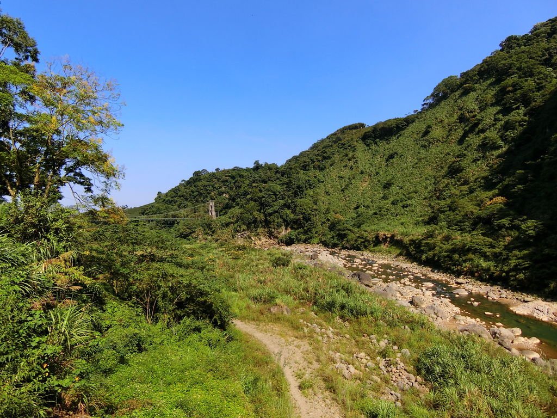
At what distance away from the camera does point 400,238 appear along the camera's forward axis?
95.2ft

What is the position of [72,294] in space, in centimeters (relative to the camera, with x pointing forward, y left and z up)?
(617, 519, -215)

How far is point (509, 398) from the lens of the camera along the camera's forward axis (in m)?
6.43

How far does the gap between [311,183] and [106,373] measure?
2096 inches

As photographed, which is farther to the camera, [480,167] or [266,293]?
[480,167]

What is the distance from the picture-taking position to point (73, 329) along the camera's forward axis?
455 cm

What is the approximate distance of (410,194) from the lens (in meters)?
38.0

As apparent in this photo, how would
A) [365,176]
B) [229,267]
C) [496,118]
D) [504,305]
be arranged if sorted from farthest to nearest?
[365,176]
[496,118]
[229,267]
[504,305]

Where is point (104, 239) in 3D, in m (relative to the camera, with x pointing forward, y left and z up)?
(9.95, 7.09, -1.25)

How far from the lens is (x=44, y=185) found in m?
10.0

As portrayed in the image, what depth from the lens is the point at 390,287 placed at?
1820cm

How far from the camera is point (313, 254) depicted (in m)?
32.1

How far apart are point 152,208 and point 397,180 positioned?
6708cm

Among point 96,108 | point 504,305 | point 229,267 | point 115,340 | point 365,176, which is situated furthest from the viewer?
point 365,176

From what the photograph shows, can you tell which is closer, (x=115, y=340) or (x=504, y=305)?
(x=115, y=340)

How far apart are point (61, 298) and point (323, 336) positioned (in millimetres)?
9513

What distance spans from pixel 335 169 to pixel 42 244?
5762cm

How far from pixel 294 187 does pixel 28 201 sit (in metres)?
47.8

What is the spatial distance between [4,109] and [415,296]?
21.8 meters

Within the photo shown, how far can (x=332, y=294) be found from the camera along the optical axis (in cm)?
1452

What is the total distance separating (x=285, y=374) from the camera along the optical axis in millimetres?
8391

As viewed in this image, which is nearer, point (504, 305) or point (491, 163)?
point (504, 305)

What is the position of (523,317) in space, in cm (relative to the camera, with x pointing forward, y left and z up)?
(1284, -1285, -567)
